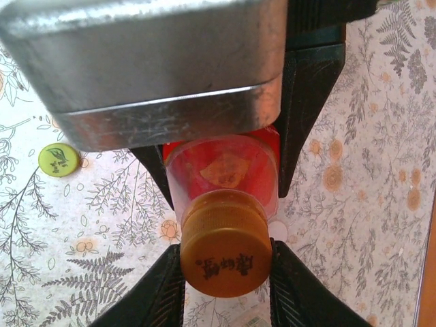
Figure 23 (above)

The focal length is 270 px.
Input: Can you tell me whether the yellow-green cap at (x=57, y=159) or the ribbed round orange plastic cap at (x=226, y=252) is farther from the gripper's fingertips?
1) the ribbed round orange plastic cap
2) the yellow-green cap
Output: 2
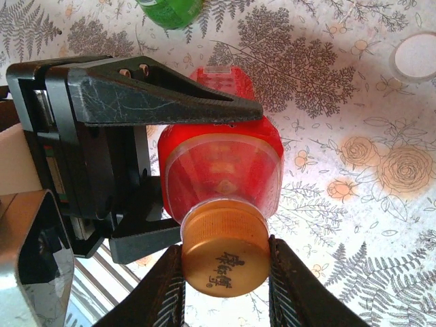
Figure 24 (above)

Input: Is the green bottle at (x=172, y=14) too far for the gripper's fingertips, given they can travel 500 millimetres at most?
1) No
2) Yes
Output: 1
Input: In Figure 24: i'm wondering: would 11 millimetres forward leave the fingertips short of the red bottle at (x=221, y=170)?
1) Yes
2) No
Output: 1
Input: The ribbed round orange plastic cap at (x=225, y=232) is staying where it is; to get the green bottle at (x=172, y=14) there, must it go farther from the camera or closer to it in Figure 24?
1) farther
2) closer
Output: 2
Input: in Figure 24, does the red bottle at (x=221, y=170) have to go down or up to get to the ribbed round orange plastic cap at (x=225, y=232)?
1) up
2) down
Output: 2
